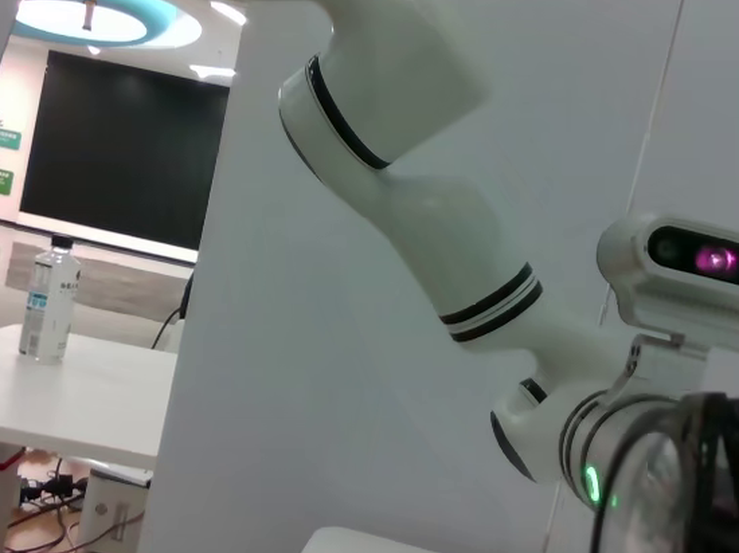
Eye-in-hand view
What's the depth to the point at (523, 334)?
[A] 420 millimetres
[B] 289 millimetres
A
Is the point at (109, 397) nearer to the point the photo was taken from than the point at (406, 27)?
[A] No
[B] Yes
A
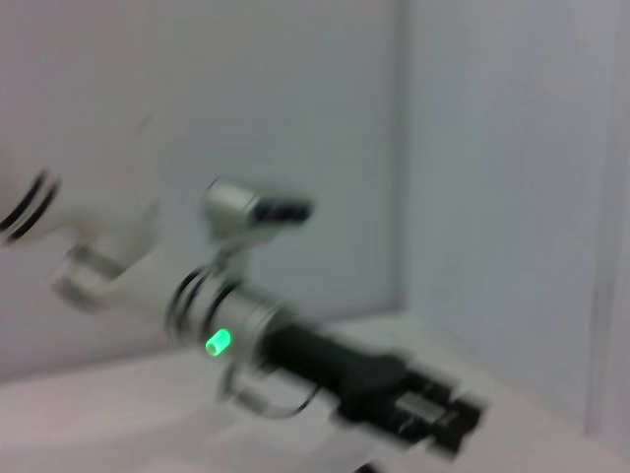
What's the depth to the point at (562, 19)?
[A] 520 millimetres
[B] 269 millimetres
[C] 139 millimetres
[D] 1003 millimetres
A
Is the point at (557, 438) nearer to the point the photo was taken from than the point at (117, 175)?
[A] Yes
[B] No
A
